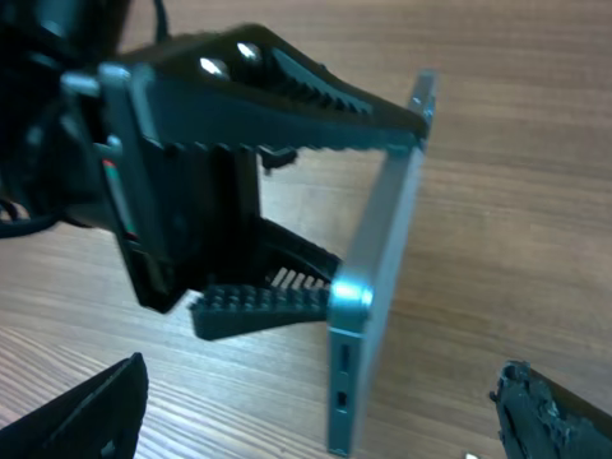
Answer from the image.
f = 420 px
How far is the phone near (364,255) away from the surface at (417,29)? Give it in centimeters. 44.6 cm
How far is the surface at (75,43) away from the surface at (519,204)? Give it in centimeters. 35.2 cm
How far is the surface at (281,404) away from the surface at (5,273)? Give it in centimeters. 36.9 cm
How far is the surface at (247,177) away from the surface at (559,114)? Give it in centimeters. 34.5 cm
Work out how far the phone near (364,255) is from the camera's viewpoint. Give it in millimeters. 92 mm
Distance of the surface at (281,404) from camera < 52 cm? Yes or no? Yes
